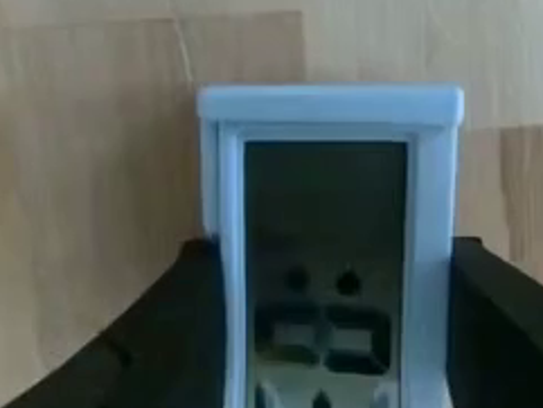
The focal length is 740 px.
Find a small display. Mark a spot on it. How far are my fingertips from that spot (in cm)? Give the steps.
Where the fingertips would meet: at (350, 280), depth ≈ 10.9 cm
Small display: at (325, 188), depth ≈ 10.4 cm
Forward = object depth − fingertip depth = 10.4 − 10.9 = -0.5 cm
Right of the fingertips ≈ -0.4 cm
Down from the fingertips ≈ -1.4 cm
Straight-line distance = √(forward² + right² + down²) = √((-0.5)² + (-0.4)² + (-1.4)²) = 1.5 cm
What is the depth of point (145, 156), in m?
0.118
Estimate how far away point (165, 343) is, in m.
0.073
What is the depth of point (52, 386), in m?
0.064
